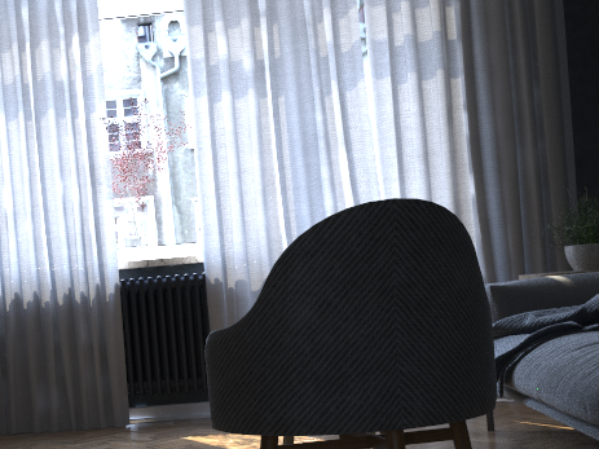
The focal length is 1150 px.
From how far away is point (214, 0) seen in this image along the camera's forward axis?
580 cm

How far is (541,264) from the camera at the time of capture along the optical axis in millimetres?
5709

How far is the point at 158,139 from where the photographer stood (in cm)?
593

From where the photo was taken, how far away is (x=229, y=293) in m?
5.68

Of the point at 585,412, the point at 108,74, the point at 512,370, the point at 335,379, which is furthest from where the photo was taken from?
the point at 108,74

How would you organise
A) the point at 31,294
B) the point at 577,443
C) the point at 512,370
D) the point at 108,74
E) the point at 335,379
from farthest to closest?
the point at 108,74
the point at 31,294
the point at 577,443
the point at 512,370
the point at 335,379

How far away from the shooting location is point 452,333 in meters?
2.36

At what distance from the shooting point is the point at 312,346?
2.29m

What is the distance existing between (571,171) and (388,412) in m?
3.74

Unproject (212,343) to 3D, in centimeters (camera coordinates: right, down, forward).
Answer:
(-19, 26, 245)

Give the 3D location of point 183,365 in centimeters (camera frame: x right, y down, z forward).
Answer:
(-58, 71, 572)

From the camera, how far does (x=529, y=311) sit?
4.56 metres

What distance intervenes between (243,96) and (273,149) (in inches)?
11.8

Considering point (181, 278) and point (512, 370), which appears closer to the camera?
point (512, 370)

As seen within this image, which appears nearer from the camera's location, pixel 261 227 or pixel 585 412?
pixel 585 412

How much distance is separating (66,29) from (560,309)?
2.89m

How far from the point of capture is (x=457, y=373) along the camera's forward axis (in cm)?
236

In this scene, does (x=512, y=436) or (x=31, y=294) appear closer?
(x=512, y=436)

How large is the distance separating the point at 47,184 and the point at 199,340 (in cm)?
110

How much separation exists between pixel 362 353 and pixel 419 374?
12cm

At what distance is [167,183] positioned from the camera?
6.14m

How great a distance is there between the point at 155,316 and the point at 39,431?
2.72 ft

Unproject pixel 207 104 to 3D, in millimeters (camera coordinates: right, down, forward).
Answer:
(-461, -600, 5767)
